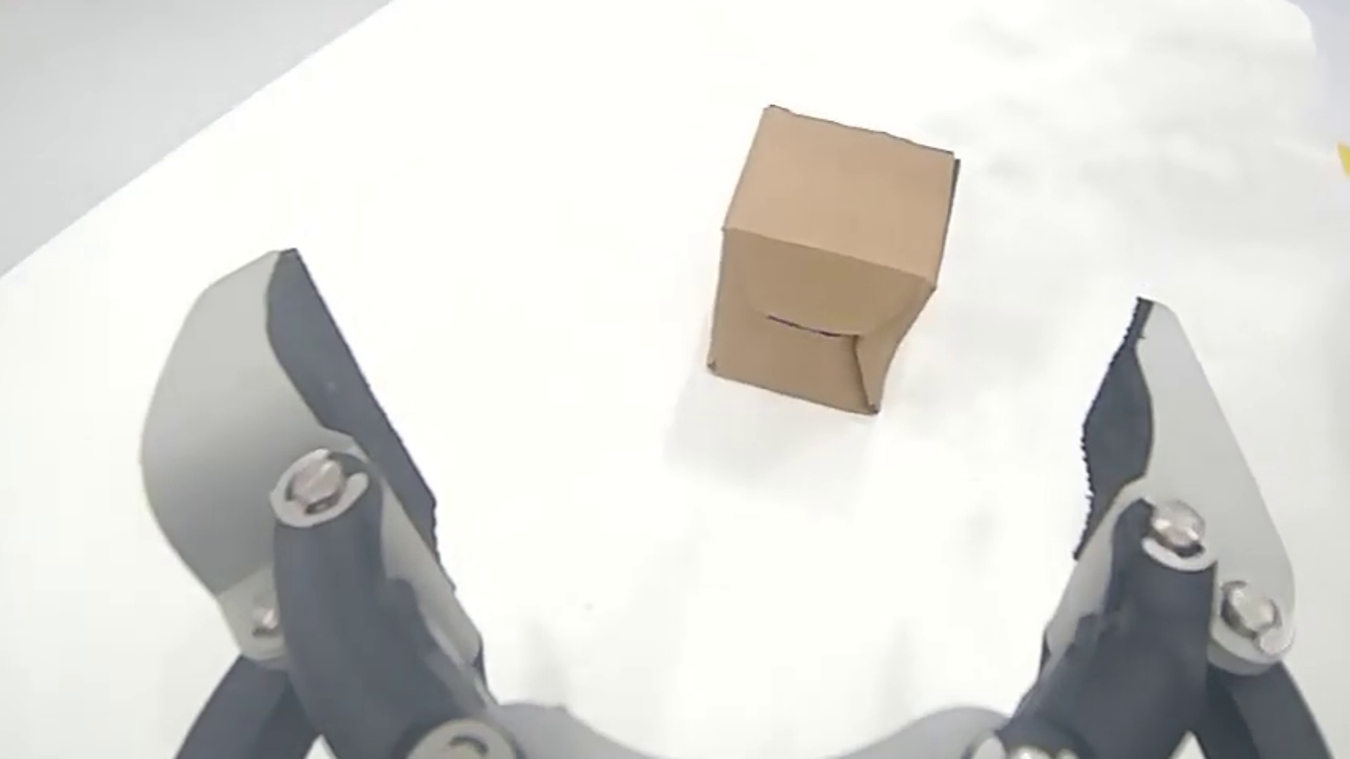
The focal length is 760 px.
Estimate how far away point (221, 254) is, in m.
0.327
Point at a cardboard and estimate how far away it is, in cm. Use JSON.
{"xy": [840, 216], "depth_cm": 27.1}
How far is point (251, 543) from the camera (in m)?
0.078
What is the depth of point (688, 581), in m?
0.268
